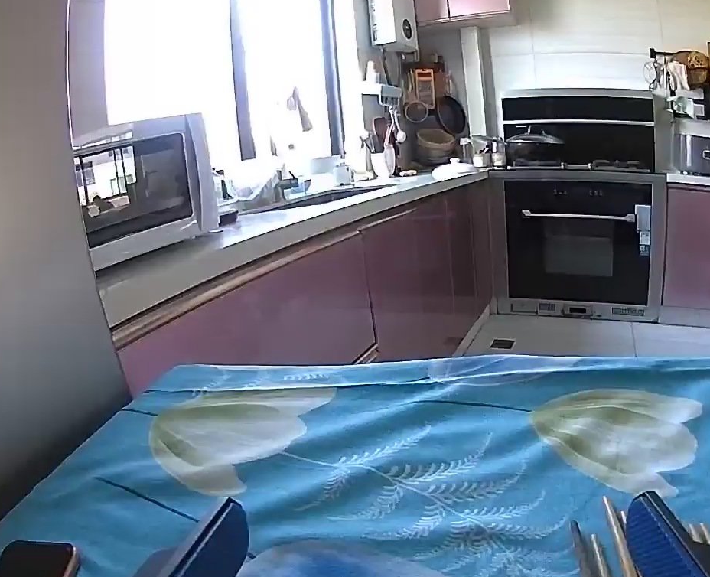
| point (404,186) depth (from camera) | 59.9 inches. |
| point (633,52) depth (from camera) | 85.4 inches. |
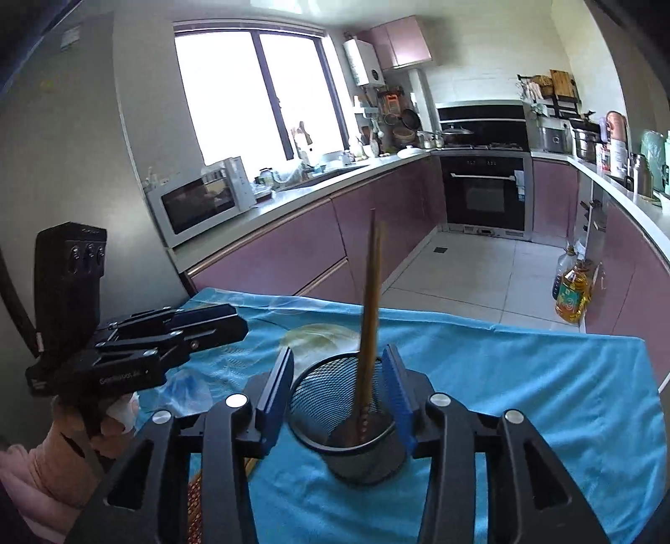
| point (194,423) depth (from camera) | 2.7 inches. |
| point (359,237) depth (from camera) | 53.6 inches. |
